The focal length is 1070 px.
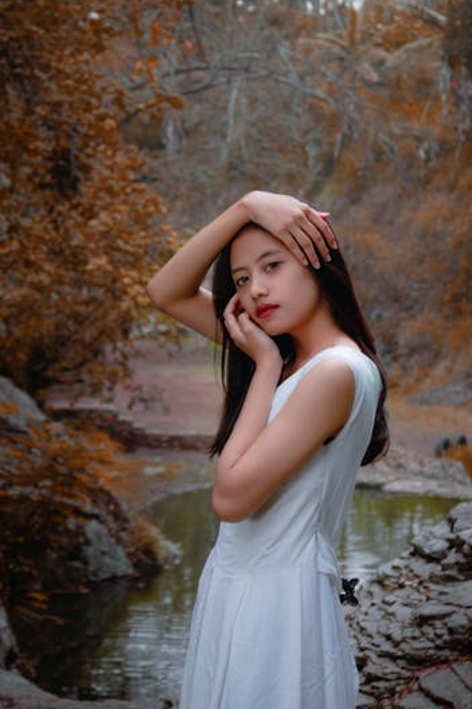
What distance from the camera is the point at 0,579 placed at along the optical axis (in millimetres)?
4890

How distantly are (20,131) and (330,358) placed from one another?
15.4ft

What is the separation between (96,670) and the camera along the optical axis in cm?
580

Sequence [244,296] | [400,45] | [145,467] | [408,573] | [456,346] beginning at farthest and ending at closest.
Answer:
[400,45]
[456,346]
[145,467]
[408,573]
[244,296]

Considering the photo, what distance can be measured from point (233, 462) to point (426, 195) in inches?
775

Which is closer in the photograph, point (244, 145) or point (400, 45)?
point (244, 145)

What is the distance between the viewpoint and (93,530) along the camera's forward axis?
7.41 m

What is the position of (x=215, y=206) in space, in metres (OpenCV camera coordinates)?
(-0.43, -3.11, 22.32)

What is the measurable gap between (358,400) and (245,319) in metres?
0.27

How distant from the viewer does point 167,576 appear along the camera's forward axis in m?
7.69

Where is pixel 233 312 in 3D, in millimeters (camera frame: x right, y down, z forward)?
(-5, -80, 2036)

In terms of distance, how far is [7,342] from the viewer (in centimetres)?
887

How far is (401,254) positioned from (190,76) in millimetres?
5354

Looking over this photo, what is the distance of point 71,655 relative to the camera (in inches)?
237

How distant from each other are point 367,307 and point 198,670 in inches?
753

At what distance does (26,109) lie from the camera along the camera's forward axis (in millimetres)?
6518

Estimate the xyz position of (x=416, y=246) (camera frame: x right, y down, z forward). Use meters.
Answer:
(3.50, -2.08, 20.53)

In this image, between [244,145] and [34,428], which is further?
[244,145]

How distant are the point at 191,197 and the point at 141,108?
13.2m

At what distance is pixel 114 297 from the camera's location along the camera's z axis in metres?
8.51

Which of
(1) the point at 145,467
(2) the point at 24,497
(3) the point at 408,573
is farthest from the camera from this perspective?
(1) the point at 145,467

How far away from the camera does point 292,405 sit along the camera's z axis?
1796mm

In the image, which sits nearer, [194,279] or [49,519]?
[194,279]
